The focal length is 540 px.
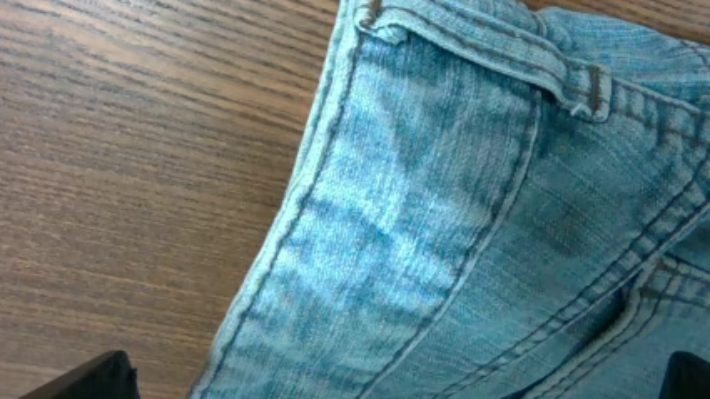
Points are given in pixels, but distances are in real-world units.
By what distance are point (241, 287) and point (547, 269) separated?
0.09m

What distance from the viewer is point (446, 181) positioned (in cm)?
12.5

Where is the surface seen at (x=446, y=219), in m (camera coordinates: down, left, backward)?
(0.005, -0.022, -0.128)

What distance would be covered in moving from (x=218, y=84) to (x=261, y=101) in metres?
0.01

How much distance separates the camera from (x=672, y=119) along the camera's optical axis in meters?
0.13

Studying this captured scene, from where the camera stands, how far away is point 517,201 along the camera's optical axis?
0.425ft

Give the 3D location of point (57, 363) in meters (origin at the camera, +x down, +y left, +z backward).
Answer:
(0.050, 0.090, -0.175)

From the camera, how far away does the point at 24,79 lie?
14.5 cm

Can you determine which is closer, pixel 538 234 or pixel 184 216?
pixel 538 234

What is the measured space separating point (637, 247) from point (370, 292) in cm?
7.4

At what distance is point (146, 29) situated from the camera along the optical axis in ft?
0.46

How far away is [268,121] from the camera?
148mm

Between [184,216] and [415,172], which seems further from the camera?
[184,216]

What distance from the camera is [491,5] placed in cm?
13.1

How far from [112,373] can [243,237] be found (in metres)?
0.07

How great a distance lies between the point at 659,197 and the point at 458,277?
0.06 meters

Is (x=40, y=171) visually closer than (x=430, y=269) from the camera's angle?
No

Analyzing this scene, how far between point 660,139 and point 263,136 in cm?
10.3

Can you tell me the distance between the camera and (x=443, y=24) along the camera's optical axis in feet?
0.38

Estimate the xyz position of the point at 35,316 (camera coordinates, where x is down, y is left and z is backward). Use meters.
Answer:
(0.035, 0.094, -0.170)

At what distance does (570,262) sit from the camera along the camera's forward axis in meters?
0.14
